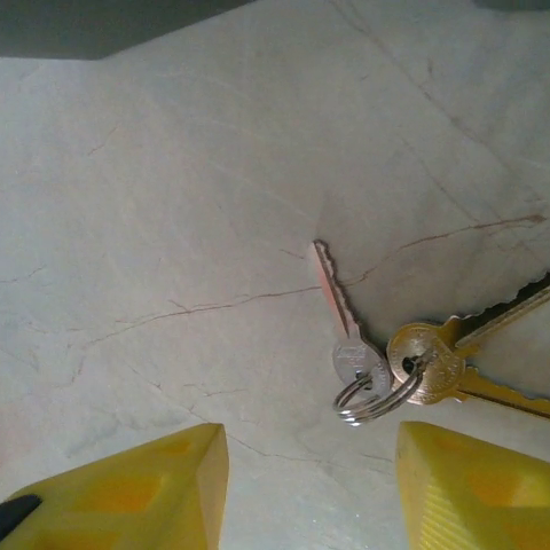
Q: does the key at (444, 346) fall within 2 centimetres of gripper tips
A: No.
